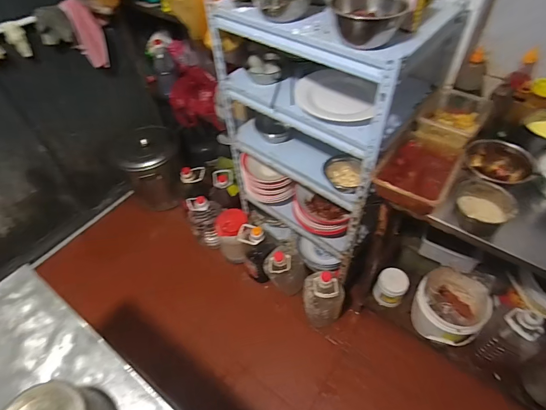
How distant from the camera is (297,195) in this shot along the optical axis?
4.222 feet

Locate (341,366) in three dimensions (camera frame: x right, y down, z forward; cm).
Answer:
(29.1, 68.0, 141.6)

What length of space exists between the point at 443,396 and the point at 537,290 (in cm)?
57.7

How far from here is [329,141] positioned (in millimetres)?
961

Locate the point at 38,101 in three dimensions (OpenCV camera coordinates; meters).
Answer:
(-1.099, -0.485, 1.576)

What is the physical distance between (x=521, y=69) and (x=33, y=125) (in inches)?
78.78

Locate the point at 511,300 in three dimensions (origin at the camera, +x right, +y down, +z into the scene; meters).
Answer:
(0.912, 0.365, 1.261)

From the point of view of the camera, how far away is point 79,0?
1.423 metres

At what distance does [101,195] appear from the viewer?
6.704 ft

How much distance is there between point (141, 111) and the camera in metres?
1.983

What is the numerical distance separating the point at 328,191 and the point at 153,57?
1.225 m

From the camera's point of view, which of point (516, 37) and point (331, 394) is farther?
point (331, 394)

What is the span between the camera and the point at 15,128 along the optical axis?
154.6 centimetres

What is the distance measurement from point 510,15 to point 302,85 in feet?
2.147

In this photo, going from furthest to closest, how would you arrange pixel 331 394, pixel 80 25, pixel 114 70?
pixel 114 70 > pixel 80 25 > pixel 331 394

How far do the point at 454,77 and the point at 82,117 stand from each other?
1734mm

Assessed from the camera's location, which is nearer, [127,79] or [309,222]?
[309,222]

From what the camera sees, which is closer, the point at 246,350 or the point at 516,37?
the point at 516,37

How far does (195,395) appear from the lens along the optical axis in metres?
1.343

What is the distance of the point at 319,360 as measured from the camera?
56.85 inches

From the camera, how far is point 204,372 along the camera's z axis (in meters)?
1.402

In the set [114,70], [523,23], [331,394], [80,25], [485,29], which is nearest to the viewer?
[523,23]

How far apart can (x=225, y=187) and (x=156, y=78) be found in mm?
808
